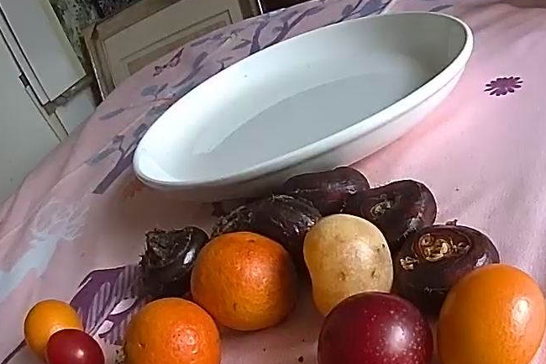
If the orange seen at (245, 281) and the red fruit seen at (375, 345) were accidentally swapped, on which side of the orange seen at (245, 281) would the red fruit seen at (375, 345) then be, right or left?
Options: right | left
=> left
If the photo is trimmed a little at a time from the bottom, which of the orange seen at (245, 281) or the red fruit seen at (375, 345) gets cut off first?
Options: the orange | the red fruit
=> the red fruit
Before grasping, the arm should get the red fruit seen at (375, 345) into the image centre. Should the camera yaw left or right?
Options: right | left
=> right
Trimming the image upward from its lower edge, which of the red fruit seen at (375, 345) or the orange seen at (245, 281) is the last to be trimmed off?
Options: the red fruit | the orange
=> the orange
